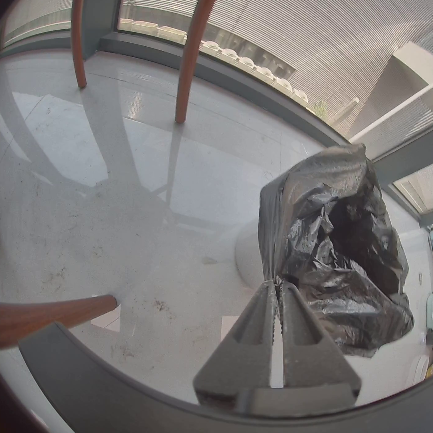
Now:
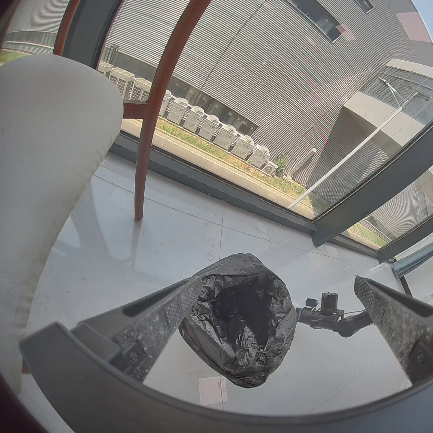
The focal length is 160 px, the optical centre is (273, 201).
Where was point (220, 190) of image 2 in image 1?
[279, 103]
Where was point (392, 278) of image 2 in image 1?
[427, 246]
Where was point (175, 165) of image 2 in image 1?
[225, 70]
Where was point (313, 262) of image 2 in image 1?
hidden
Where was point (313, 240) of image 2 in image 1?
hidden
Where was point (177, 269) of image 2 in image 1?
[229, 184]
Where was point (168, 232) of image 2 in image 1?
[218, 140]
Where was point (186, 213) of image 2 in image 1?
[239, 123]
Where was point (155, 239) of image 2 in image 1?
[200, 146]
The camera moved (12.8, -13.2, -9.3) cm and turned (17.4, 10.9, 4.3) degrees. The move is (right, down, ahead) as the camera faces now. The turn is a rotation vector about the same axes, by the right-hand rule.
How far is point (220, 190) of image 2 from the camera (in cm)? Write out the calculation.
In image 1: (279, 103)
Lens distortion: too large to triangulate
Estimated depth ~ 69.2 cm
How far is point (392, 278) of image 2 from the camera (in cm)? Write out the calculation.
In image 1: (427, 246)
Lens distortion: too large to triangulate
Estimated depth ~ 190.1 cm
